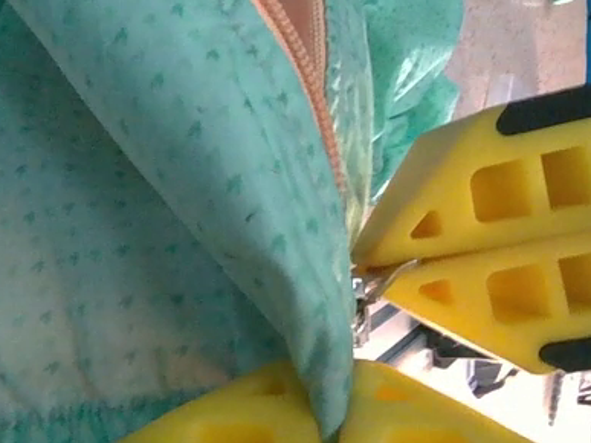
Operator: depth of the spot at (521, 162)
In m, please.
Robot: 0.105 m
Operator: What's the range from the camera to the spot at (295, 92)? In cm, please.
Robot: 9.1 cm
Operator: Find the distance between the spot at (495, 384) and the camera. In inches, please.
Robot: 19.7 in
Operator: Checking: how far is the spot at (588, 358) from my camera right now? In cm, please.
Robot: 10.6 cm
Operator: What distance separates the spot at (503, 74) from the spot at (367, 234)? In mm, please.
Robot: 373 mm
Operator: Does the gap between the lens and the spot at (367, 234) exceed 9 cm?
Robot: yes
